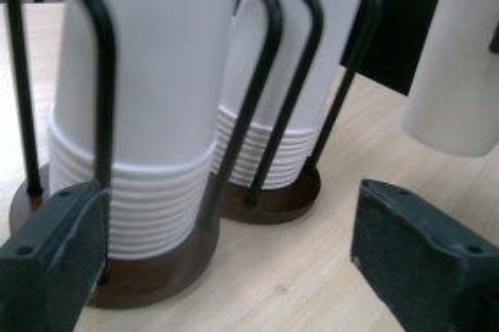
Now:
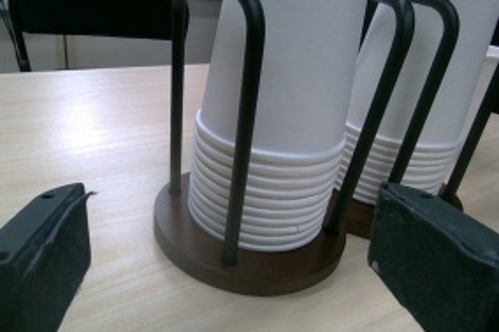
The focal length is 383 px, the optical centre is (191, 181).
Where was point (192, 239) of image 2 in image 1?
hidden
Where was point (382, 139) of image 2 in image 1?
[253, 126]
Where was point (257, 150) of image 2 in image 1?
[120, 165]
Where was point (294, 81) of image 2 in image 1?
[158, 90]
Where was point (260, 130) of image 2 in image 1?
[124, 143]
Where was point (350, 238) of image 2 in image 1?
[223, 223]
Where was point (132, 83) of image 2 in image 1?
out of view
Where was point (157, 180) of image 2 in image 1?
[13, 170]
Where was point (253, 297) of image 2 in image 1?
[128, 311]
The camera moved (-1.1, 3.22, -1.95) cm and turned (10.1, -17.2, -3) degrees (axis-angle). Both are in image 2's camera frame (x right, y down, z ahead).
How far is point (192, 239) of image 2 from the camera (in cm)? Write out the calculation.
Same point in image 1: hidden, so can't triangulate
Depth ~ 19.2 cm
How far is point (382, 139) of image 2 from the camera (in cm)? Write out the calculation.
Same point in image 1: (253, 126)
Lens distortion: small
With the camera's turn undone = (253, 126) rotated by (-10.1, 17.2, 3) degrees = (381, 199)
Parallax in y = 199 - 139 = 60 px
Pixels from centre = 199 - 181 = 18 px
Depth = (focal length * move down - pixels from centre * move ahead) / parallax = (383 * 3.22 - 18 * (-1.95)) / 60 = (1233.26 - (-35.1)) / 60 = 1268.36 / 60 = 21.1 cm
